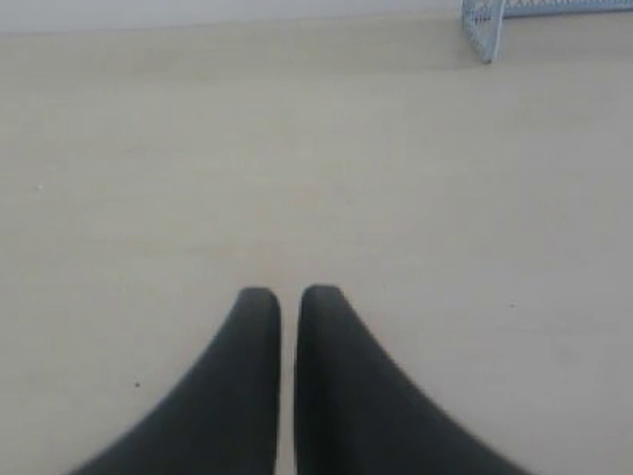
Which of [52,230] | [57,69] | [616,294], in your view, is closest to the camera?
[616,294]

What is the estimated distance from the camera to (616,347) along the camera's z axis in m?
0.364

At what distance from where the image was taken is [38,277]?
16.66 inches

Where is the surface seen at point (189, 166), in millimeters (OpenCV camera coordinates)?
(-83, -47, 502)

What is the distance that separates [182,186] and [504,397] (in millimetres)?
240

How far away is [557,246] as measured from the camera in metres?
0.421

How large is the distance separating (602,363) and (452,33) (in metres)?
0.370

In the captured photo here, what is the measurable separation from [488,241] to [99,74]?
35.4 cm

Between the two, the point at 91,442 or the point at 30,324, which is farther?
the point at 30,324

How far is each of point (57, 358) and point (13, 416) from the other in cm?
3.5

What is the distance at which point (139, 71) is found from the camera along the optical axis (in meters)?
0.615

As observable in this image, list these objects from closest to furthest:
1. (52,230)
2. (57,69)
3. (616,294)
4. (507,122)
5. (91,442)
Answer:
(91,442)
(616,294)
(52,230)
(507,122)
(57,69)

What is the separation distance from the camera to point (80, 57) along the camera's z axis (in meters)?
0.640

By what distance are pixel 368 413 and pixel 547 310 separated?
0.320 metres

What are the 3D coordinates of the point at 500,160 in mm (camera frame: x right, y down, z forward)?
(117, -49, 489)

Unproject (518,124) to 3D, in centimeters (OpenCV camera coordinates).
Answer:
(13.6, -7.7, 52.2)

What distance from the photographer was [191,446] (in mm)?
76

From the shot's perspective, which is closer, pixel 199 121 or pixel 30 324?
pixel 30 324

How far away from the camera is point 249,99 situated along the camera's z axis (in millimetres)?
570

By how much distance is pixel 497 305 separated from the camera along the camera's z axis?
389 millimetres

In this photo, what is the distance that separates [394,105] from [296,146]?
87mm

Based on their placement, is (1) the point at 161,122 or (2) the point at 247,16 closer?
(1) the point at 161,122

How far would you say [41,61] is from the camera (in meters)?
0.634
